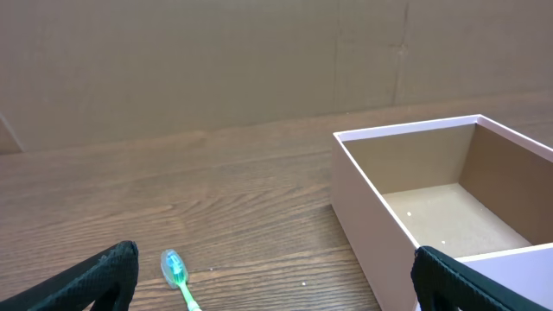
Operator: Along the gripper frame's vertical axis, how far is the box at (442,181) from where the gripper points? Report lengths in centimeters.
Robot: 12.7 down
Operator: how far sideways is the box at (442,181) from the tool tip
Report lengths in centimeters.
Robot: 22.7 to the right
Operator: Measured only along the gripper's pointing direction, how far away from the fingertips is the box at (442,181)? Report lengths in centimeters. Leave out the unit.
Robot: 25.8
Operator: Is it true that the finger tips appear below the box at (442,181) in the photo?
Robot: yes
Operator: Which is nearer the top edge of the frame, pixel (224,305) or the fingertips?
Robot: the fingertips
